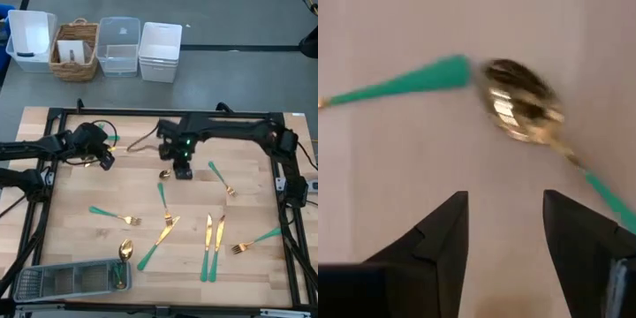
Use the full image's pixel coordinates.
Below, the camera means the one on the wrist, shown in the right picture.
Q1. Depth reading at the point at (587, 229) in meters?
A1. roughly 0.072 metres

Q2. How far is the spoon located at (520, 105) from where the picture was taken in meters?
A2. roughly 0.165 metres

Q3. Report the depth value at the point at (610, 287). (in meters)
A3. roughly 0.062 metres

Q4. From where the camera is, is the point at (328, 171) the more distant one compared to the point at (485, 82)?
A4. yes

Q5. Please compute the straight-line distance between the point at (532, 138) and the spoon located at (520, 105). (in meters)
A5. roughly 0.021 metres

